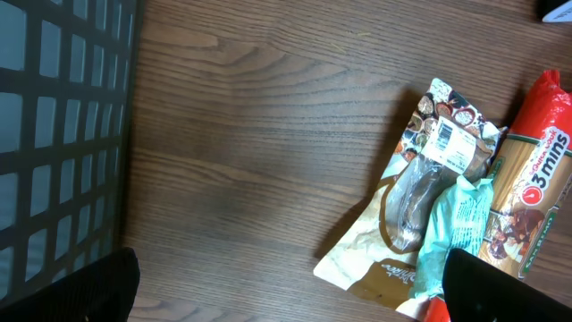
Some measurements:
The distance from the gripper fingertips to the white label at <450, 147> is what in centimeters? 23.5 cm
How far must the fingertips go to be at the teal packet at <461, 206> in centimeters? 23.0 cm
